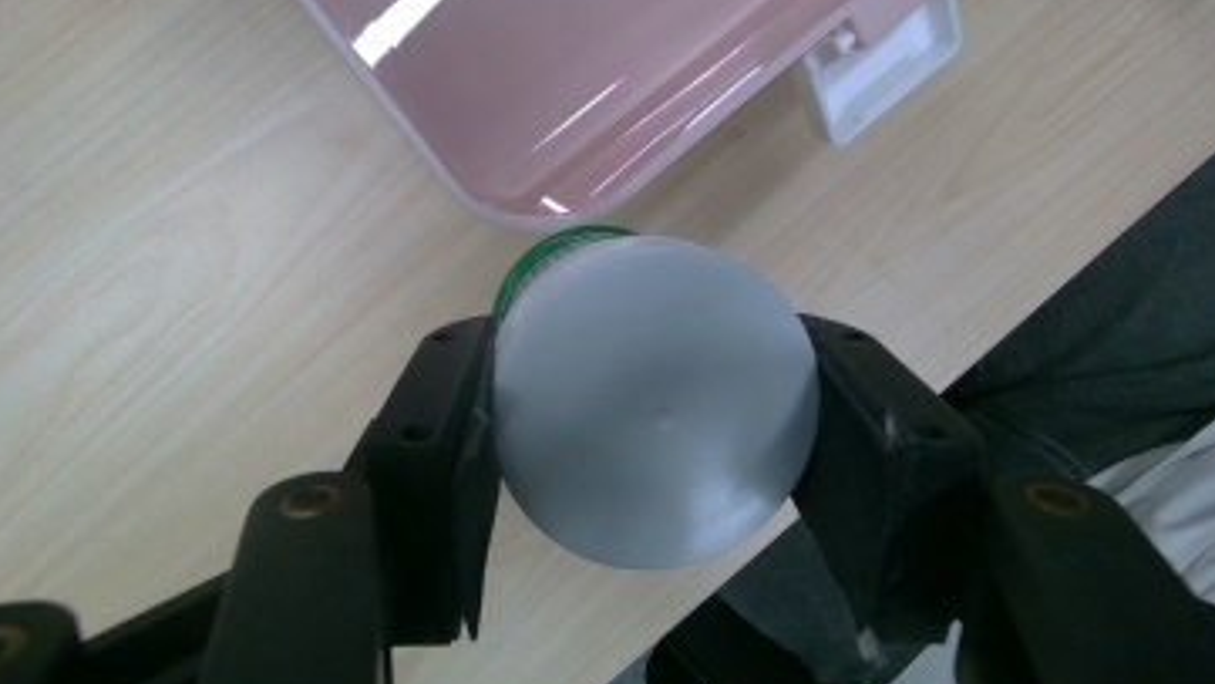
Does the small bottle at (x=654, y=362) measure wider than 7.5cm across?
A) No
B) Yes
A
